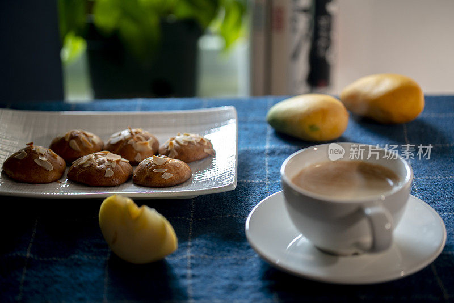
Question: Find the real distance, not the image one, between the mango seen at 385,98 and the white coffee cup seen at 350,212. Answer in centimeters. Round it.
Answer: around 34 centimeters

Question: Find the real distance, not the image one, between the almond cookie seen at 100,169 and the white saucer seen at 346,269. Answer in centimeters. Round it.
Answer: around 26 centimeters

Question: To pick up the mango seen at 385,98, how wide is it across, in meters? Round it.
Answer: around 0.06 meters

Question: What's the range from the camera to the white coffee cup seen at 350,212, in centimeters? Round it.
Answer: around 51 centimeters

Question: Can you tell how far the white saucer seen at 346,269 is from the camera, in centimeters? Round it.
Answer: around 52 centimeters

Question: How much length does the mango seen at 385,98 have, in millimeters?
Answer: around 99 millimeters

